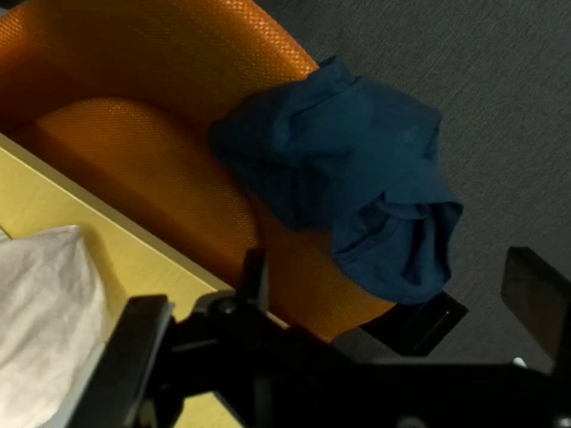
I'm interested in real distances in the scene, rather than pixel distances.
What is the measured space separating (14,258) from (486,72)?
3.903 ft

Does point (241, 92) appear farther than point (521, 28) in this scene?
No

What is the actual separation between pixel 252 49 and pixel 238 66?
0.029 metres

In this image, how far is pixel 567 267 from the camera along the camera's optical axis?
1310mm

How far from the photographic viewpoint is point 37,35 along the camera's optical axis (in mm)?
518

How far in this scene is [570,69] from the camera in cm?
115.6

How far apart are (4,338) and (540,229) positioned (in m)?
1.365

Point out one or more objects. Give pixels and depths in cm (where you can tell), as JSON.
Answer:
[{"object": "blue shirt", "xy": [345, 160]}, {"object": "pink shirt", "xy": [11, 330], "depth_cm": 34.4}, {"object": "orange chair", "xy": [137, 172], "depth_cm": 76.9}]

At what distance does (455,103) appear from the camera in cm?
119.4

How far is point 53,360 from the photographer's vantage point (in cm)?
35.6

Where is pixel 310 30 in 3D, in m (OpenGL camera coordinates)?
(0.066, 0.486, -1.155)

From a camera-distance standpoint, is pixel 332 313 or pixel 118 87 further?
pixel 118 87

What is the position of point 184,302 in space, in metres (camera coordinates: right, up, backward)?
(-0.111, -0.098, -0.490)

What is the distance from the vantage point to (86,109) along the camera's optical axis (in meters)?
0.738

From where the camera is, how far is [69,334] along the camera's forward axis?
37.9cm

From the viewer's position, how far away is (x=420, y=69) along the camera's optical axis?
3.843 ft

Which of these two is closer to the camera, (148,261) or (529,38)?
(148,261)

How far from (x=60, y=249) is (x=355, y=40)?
98.4 centimetres
